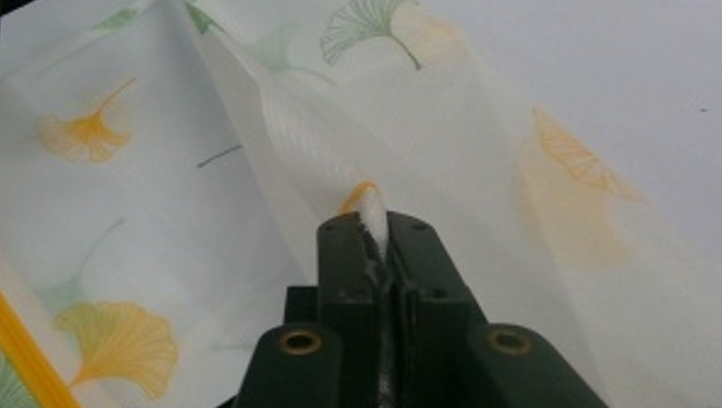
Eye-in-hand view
The spot at (331, 6) is at a depth of 12.1 in.
Measured in 3D, the distance from the spot at (652, 341) to the spot at (504, 278) is 2.0 in.
Seen from the camera, the spot at (120, 236) lies at a depth of 8.4 in.
In terms of distance to the camera, between the spot at (538, 285) and the spot at (54, 166) the larger belongs to the spot at (54, 166).
